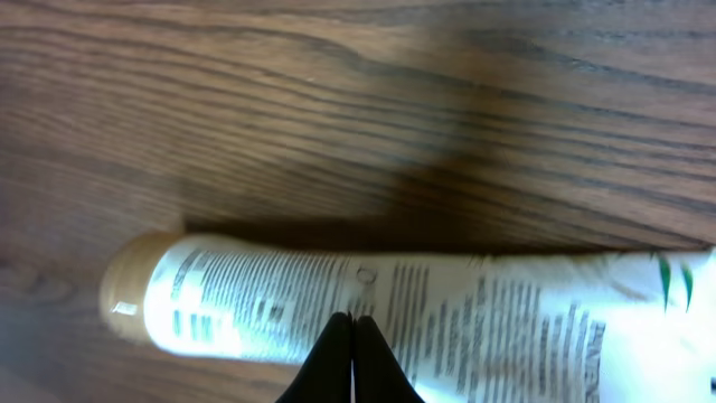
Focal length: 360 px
how far away is point (54,254) from the camera in this shot
No need to be exact. Say it as you would aloud.
Answer: two hundred twenty-seven millimetres
How far is point (201,211) from where the picture was taken? No need to be exact. Say it as you would aloud.
Answer: one hundred seventy-two millimetres
What's the depth of point (122,146) in this frame? No need to be exact. Say it as you would aloud.
Answer: one hundred seventy-seven millimetres
Is it point (186,87) or point (427,113) that's closer to the camera?
Answer: point (427,113)
From where the camera stands, is point (677,250) or point (55,277) closer?
Answer: point (677,250)
